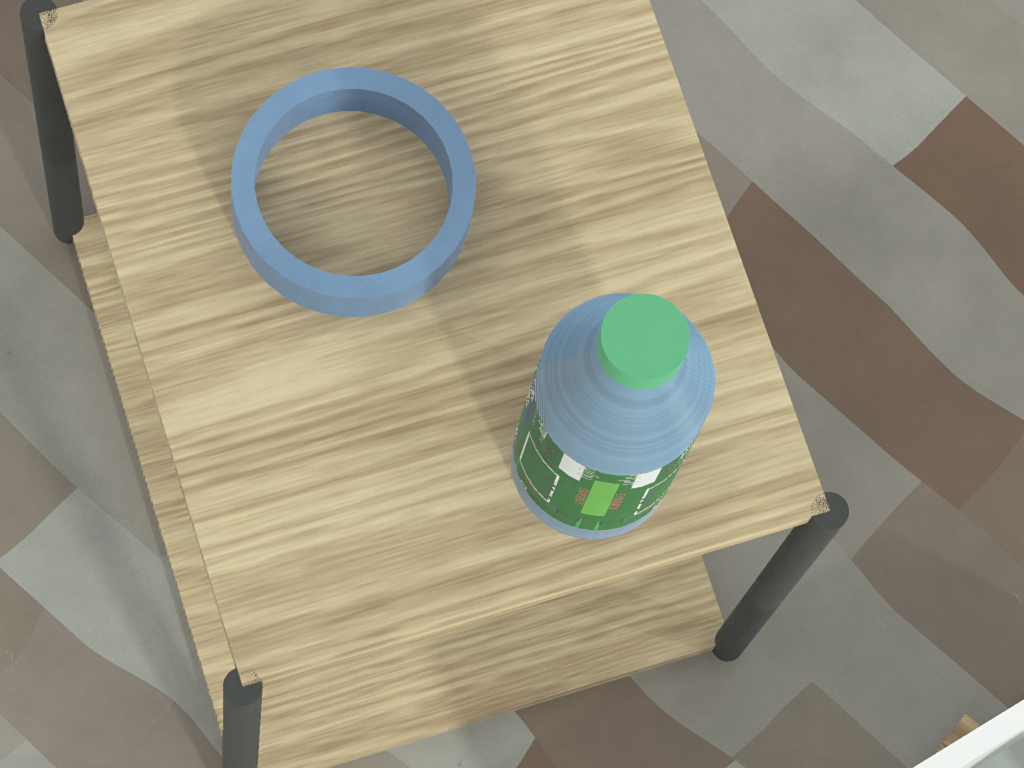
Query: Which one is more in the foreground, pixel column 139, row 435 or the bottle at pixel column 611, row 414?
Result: I'd say the bottle at pixel column 611, row 414.
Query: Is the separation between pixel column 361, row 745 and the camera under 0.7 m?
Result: No.
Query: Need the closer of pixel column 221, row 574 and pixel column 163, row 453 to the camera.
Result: Pixel column 221, row 574 is nearer.
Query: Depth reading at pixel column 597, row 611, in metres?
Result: Close to 1.48 m.
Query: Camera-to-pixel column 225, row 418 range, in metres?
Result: That's 1.23 m.
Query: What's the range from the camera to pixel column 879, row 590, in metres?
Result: Depth: 1.50 m.
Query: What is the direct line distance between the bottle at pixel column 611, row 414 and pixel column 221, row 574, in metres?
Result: Roughly 0.19 m in a straight line.
